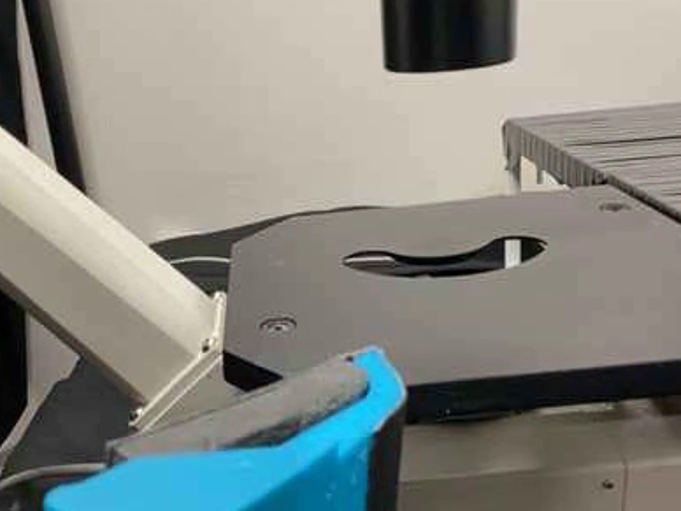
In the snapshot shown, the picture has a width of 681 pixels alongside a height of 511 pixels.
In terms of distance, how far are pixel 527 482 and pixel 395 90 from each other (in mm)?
905

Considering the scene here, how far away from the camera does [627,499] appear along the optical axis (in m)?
0.260

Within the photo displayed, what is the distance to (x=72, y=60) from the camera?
1.077 metres

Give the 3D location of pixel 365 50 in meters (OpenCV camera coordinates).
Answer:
(0.034, -0.282, 1.094)

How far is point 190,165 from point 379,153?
273mm

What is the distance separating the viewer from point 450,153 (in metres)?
1.144

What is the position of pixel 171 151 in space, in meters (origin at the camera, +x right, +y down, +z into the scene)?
(-0.243, -0.149, 1.119)

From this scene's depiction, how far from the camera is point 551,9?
3.597 ft

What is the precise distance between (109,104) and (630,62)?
72.3 centimetres

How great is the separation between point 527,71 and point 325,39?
281 mm

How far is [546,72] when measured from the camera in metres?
1.121

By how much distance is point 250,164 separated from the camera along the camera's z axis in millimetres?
1130

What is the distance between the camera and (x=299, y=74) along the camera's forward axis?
109.6cm

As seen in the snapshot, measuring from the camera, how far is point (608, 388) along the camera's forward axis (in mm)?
208

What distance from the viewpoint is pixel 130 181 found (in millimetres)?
1129

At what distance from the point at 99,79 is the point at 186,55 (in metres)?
0.129

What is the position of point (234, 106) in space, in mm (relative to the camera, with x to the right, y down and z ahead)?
(-149, -210, 1104)

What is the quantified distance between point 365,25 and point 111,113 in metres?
0.375
